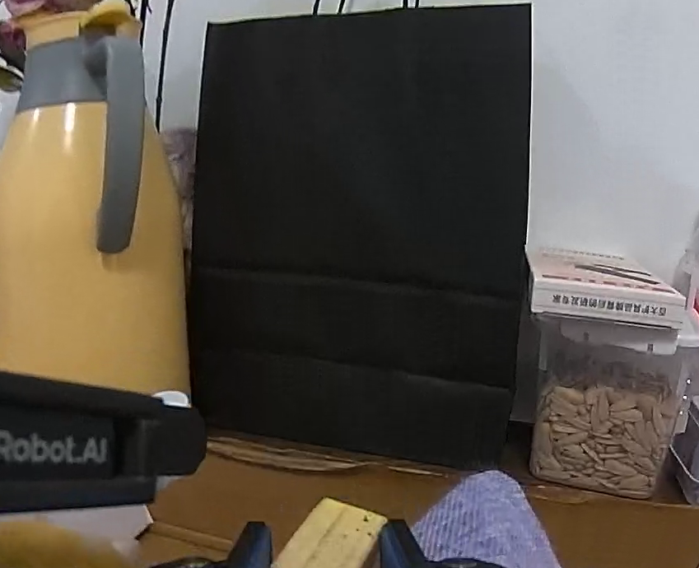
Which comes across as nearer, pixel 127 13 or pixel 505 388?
pixel 127 13

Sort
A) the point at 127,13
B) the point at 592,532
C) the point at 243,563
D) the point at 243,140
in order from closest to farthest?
the point at 243,563 < the point at 592,532 < the point at 127,13 < the point at 243,140

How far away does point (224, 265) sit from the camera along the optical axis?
47.3 cm

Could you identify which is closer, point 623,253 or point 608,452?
point 608,452

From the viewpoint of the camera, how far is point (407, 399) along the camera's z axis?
0.43 meters

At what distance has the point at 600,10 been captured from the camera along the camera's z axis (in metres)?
0.46

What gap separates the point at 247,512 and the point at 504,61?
318 millimetres

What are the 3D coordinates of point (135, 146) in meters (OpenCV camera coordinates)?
(-0.114, -0.077, 0.312)

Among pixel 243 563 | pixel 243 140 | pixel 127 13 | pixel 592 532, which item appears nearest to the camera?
pixel 243 563

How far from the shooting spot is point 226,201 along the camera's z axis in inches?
18.36

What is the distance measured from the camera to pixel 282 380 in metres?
0.47

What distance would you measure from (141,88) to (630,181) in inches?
15.09

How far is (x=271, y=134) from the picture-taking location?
45.0 cm

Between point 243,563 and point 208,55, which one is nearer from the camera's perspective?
point 243,563

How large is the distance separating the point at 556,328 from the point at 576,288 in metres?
0.04

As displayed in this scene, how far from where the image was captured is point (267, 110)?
0.45 meters

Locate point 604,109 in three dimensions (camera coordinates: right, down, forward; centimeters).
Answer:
(21.3, -15.4, 47.2)

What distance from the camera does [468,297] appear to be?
412 mm

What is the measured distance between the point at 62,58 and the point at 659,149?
1.489ft

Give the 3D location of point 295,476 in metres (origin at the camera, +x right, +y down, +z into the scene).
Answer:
(-0.027, 0.094, 0.288)

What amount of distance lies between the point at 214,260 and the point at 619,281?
0.30 metres

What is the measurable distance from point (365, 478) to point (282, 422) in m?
0.20

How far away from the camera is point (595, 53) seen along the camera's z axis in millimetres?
466
